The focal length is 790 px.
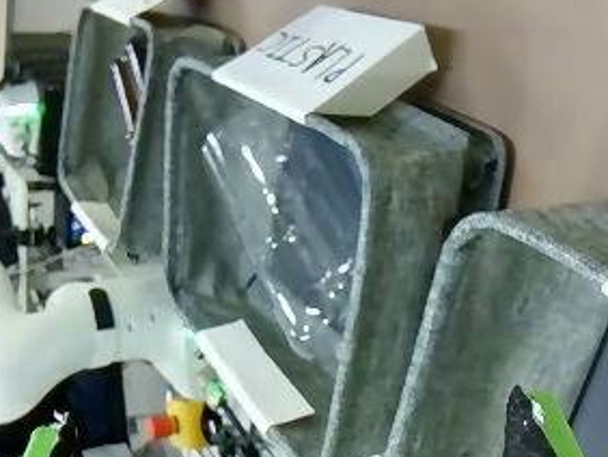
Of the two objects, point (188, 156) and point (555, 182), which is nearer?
point (555, 182)

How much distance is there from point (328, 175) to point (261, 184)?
83mm

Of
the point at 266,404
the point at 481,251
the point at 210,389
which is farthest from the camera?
the point at 210,389

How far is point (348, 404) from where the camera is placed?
41.9 centimetres

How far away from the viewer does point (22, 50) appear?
1.651 metres

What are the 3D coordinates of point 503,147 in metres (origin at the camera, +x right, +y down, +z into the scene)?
(0.109, -0.044, 0.418)

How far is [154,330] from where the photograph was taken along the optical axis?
0.879m

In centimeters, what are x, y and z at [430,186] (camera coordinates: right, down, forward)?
(6.4, -2.1, 39.5)

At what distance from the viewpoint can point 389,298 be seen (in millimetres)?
403

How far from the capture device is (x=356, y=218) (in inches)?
19.07

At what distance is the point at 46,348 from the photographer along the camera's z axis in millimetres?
836

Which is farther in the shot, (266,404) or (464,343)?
(266,404)

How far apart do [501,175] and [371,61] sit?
9.5cm

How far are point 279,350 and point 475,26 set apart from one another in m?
0.259

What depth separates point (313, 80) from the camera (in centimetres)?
44.2

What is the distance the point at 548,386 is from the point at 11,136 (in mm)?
1401

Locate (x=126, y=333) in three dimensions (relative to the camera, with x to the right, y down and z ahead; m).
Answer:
(-0.204, 0.120, 0.881)

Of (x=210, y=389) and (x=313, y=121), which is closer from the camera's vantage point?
(x=313, y=121)

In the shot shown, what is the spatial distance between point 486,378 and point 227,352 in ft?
0.761

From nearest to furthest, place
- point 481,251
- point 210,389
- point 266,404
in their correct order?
1. point 481,251
2. point 266,404
3. point 210,389

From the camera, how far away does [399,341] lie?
42.1 cm

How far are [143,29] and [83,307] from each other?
348 mm

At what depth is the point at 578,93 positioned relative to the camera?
37.8 centimetres
